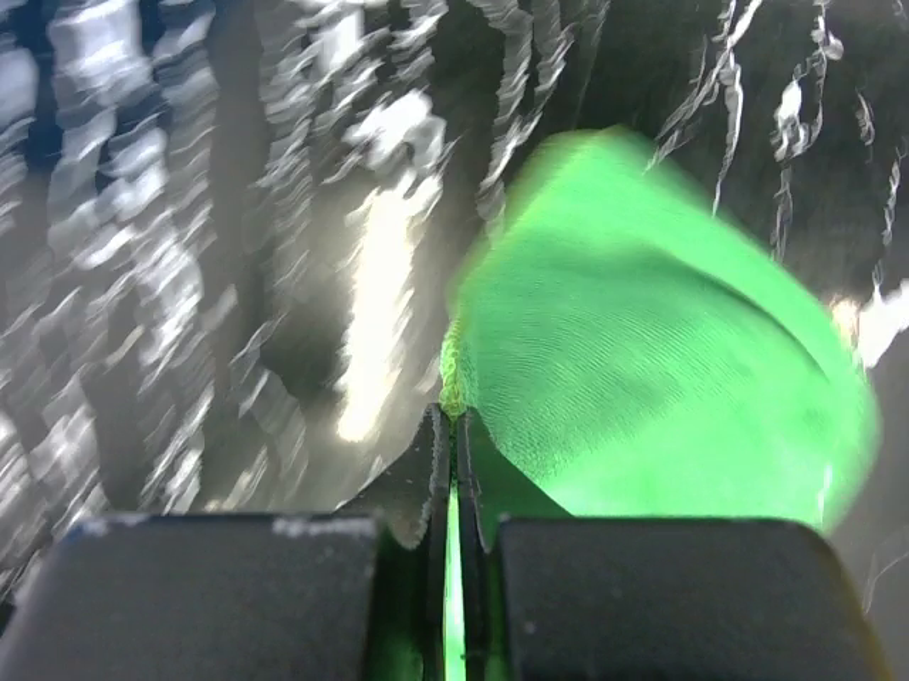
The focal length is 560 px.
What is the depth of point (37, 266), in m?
0.28
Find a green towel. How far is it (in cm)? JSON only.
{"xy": [639, 358], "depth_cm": 19.7}
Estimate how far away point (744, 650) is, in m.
0.03
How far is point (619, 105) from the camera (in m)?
0.20
